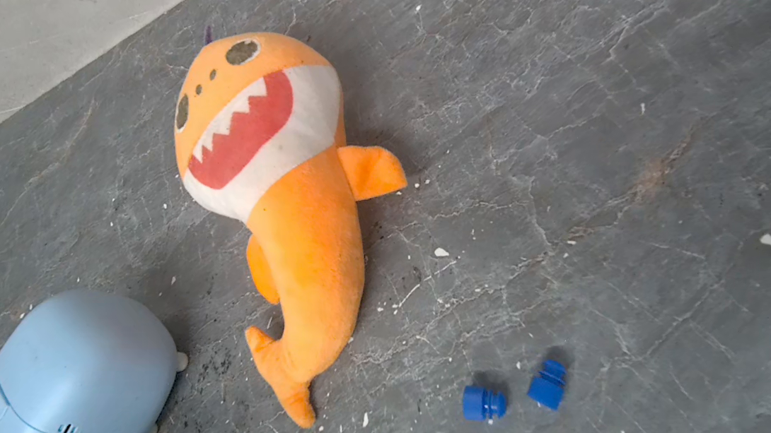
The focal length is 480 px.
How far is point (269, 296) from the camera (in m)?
0.315
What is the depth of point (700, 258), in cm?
22.7
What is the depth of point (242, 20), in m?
0.447
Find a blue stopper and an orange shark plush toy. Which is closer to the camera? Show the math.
Blue stopper: pixel (547, 385), depth ≈ 23.0 cm
Orange shark plush toy: pixel (269, 164), depth ≈ 26.6 cm
Comparison: 23.0 < 26.6
Closer: blue stopper
